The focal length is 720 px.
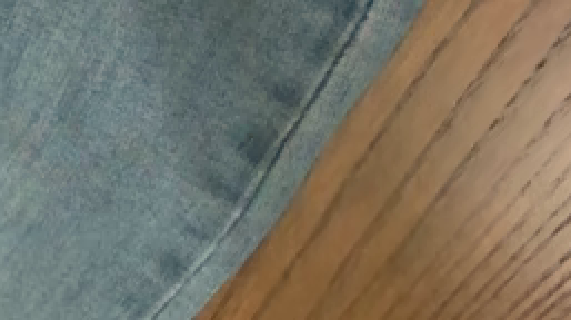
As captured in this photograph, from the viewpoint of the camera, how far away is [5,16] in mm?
182

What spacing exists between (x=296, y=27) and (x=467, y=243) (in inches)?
2.88

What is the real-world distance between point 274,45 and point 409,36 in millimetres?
31

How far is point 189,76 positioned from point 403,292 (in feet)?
0.277

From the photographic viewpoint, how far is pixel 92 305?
223 mm

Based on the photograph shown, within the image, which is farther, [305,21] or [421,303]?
[421,303]

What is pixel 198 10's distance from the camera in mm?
177

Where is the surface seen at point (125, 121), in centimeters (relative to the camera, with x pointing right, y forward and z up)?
(-4.4, 19.3, 1.1)

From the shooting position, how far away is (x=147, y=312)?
22.2 centimetres

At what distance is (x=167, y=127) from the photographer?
193 millimetres

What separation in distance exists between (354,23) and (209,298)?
0.094 meters

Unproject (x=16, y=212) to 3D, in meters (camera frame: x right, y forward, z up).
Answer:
(-0.082, 0.210, -0.016)

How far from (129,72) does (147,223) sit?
0.047 metres

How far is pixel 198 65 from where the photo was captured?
0.184m

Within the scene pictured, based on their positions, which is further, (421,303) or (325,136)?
(421,303)

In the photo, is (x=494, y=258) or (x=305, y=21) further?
(x=494, y=258)

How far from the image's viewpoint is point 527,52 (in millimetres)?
176

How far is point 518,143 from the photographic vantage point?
0.187 m

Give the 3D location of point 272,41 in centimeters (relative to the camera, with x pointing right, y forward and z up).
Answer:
(-0.4, 17.9, 2.9)

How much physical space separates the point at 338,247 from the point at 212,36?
68mm

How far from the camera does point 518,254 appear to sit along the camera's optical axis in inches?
7.91
